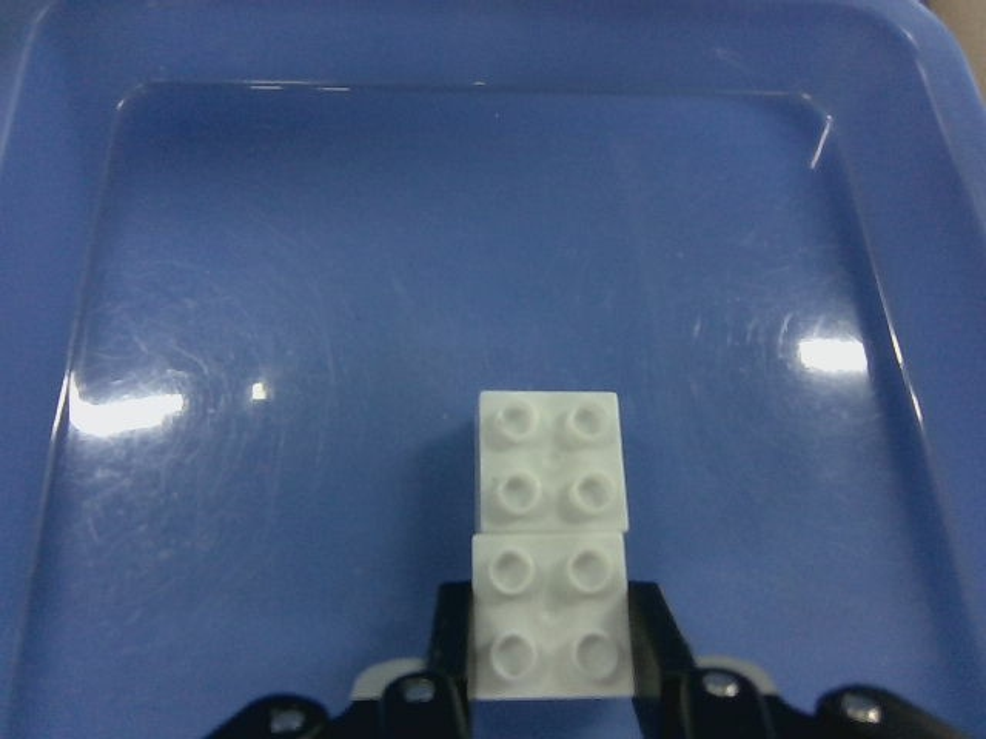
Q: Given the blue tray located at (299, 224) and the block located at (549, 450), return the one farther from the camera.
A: blue tray
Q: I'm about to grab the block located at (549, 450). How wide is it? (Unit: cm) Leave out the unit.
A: 3.1
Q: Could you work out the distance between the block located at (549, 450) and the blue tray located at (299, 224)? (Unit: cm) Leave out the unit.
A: 9.8
